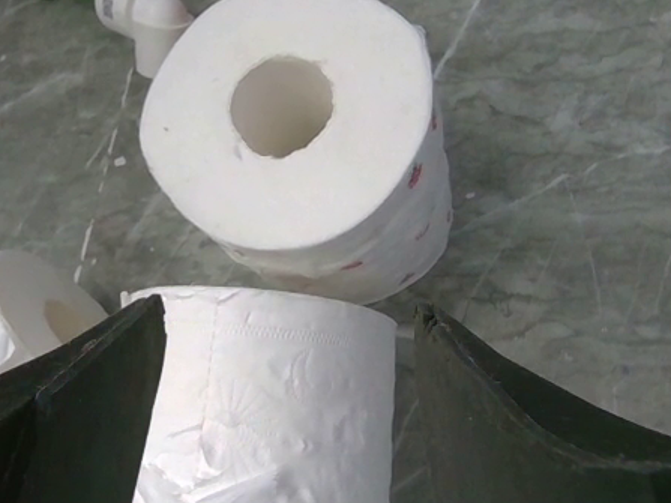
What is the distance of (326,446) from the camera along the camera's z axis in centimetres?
22.2

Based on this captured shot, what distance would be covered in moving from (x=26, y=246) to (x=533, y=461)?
370 mm

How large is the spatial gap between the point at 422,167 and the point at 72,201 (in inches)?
9.43

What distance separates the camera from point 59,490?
0.090m

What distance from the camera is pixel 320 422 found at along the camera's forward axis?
8.74 inches

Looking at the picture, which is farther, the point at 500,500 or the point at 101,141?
the point at 101,141

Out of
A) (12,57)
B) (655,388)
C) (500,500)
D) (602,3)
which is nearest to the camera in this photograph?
(500,500)

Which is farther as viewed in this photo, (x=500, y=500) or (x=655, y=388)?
(x=655, y=388)

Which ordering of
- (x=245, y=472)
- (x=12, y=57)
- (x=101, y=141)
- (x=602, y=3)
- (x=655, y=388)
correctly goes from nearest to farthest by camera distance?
(x=245, y=472), (x=655, y=388), (x=602, y=3), (x=101, y=141), (x=12, y=57)

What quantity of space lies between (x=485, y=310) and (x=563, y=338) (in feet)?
0.120

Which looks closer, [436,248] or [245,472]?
[245,472]

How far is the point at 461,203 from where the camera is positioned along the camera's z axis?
329 mm

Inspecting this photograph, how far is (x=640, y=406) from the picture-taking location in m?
0.289

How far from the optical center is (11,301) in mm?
268

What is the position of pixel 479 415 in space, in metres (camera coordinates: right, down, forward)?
(0.020, 0.023, 0.092)

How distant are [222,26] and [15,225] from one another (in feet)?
0.705

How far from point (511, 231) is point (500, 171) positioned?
3.2cm

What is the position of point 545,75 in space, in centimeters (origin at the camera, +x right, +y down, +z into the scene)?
(10.8, -9.0, 33.6)

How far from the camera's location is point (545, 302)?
0.308m

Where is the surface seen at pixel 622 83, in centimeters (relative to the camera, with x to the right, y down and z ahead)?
(14.2, -8.4, 32.6)

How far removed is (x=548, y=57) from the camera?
33.8cm

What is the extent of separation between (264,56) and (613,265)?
0.186 m

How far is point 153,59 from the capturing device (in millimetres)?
357
